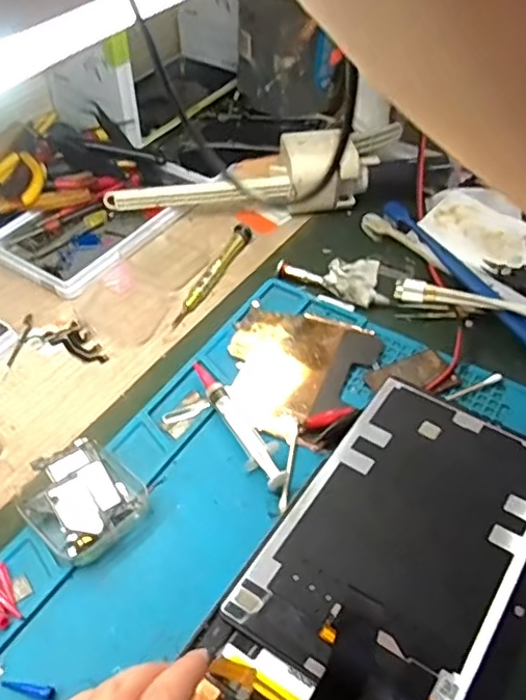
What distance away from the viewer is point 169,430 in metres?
0.396

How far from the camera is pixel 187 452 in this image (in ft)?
1.263

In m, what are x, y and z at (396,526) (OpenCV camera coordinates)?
(0.078, 0.103, 0.341)

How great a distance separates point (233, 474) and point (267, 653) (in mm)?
116

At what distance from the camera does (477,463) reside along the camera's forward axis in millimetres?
369

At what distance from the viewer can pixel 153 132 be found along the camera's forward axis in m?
0.672

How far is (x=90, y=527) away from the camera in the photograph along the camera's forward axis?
329 mm

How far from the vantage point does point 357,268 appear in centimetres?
51.0

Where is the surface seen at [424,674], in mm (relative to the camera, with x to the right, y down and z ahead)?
(80, 160, 280)

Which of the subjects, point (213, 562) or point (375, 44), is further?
point (213, 562)

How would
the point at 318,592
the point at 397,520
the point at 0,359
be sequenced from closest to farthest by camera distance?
the point at 318,592, the point at 397,520, the point at 0,359

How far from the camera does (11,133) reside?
0.582 meters

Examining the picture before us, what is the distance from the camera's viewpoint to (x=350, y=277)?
0.493 m

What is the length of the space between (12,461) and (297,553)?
0.648 ft

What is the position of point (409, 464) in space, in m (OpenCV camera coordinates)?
(0.090, 0.072, 0.368)

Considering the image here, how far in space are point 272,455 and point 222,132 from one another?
40.4 cm

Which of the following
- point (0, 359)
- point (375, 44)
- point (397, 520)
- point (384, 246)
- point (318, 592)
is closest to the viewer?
point (375, 44)

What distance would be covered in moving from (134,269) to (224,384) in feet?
0.485

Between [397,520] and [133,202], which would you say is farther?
[133,202]

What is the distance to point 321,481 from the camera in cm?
36.1

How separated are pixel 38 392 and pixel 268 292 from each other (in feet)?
0.627

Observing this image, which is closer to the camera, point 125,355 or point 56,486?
point 56,486

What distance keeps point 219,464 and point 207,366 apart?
0.270 ft
